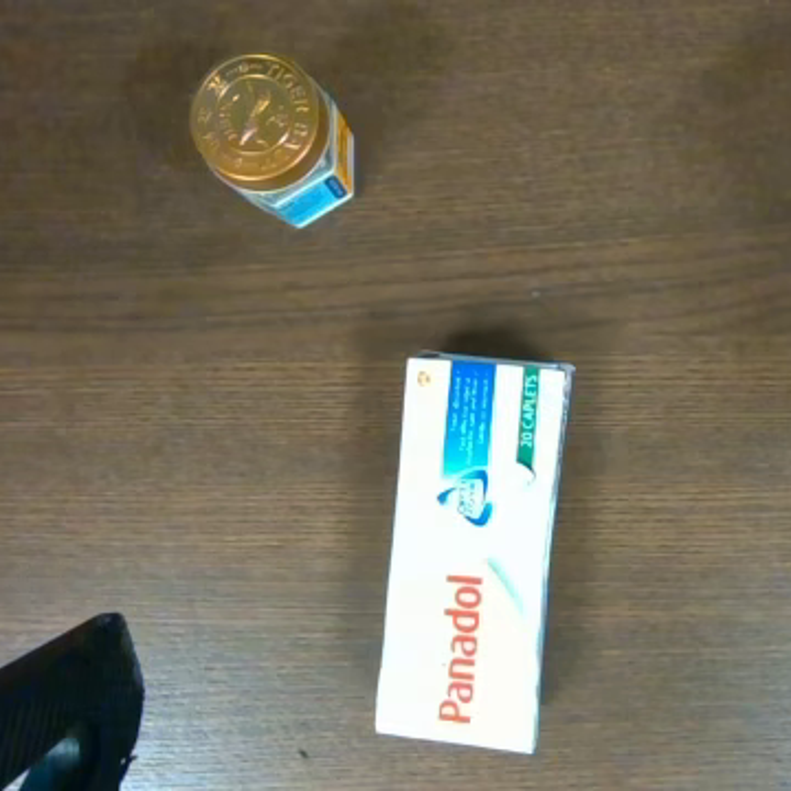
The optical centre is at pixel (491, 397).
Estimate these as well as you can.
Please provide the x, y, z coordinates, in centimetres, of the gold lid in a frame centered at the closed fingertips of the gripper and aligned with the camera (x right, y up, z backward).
[-6.6, 11.4, -11.2]

